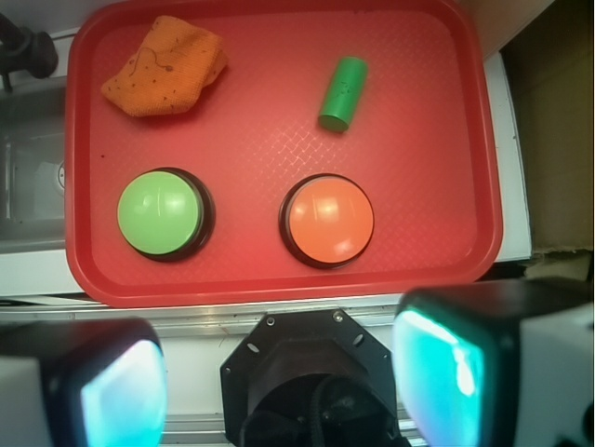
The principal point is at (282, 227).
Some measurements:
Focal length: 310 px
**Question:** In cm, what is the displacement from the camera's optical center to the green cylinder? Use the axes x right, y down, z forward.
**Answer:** [5.5, -12.2, 27.6]

